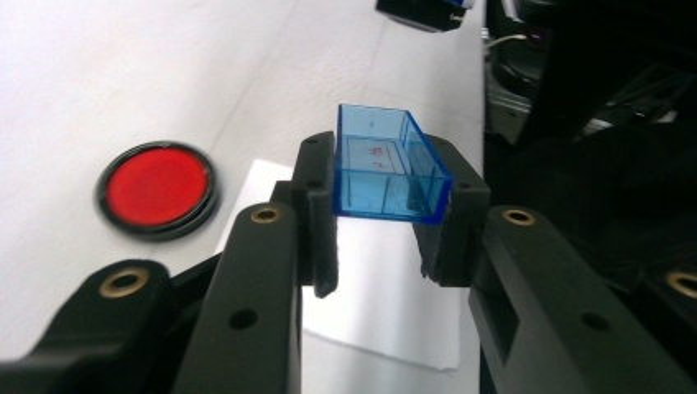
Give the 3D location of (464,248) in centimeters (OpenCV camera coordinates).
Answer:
(3.0, 1.3, 9.2)

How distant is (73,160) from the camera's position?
231 mm

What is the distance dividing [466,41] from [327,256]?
14.26 inches

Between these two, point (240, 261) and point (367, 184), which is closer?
point (240, 261)

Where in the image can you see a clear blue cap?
(387, 169)

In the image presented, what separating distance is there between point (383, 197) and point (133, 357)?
5.9 cm

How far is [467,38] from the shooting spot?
37.8 centimetres

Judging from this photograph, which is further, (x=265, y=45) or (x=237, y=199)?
(x=265, y=45)

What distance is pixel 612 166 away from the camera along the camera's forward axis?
306 mm

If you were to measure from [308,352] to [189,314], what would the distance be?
0.142m

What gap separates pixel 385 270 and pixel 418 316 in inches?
1.31

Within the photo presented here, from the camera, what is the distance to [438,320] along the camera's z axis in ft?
0.694

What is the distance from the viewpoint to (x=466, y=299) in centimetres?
22.2

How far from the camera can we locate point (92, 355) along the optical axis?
1.74 inches

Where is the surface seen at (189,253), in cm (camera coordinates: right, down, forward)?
(-9.4, 3.3, 21.1)

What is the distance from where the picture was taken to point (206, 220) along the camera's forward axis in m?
0.223

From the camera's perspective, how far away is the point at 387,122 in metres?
0.133

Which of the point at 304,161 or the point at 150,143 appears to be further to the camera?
the point at 150,143
